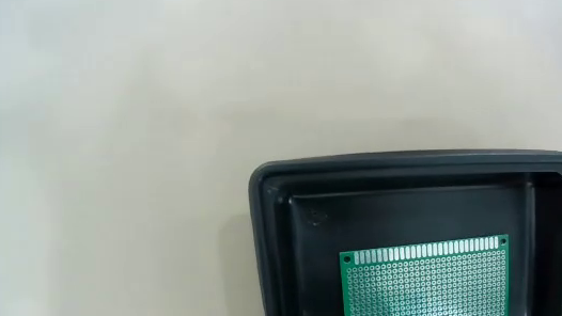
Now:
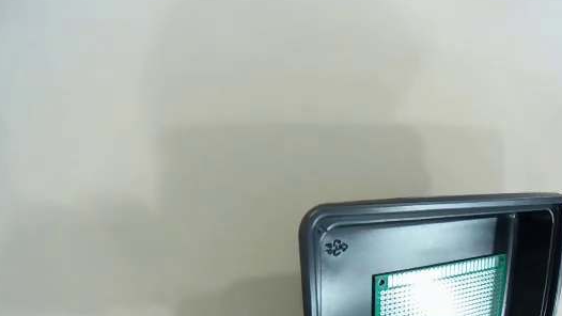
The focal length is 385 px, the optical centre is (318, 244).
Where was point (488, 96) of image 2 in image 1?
[158, 12]
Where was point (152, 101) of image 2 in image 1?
out of view
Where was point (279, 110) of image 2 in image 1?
out of view
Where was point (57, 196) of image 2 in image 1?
out of view
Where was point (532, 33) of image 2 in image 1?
out of view
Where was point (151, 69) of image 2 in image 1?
out of view
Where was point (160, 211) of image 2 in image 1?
out of view
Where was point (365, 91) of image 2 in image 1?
[16, 57]
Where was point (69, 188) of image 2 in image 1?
out of view
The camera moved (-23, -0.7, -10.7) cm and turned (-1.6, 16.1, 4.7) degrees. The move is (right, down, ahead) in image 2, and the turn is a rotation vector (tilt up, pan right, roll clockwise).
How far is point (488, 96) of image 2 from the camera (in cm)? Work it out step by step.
Match in image 1: (158, 12)
Lens distortion: too large to triangulate
Depth by eye ≈ 22.2 cm
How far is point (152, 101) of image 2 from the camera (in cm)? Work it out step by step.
Match in image 1: out of view, so can't triangulate
Depth by eye ≈ 16.3 cm
